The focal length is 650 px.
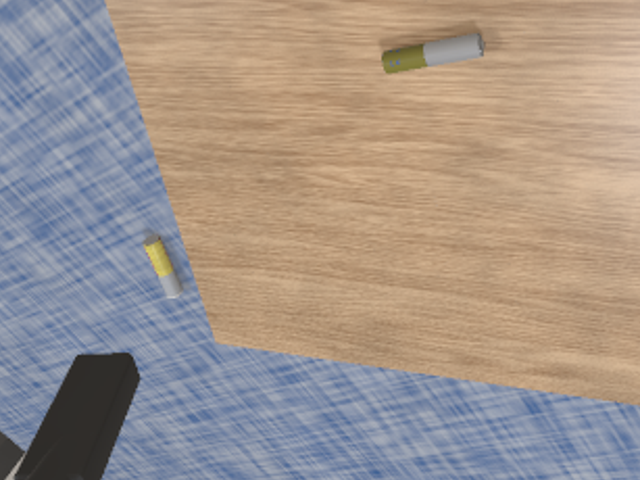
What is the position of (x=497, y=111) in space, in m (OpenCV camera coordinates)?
(0.081, -0.058, 0.283)

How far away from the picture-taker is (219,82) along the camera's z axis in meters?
0.32

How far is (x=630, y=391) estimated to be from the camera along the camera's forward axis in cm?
37.3

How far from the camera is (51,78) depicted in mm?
361

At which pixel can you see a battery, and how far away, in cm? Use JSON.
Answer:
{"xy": [432, 53], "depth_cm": 26.4}

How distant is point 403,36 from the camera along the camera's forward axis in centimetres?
27.4

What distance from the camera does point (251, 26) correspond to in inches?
11.69

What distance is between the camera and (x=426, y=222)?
1.115 feet

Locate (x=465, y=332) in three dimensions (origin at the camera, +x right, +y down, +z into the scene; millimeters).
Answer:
(87, 53, 385)

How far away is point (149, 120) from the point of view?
0.36 metres

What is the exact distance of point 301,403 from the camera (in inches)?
19.14
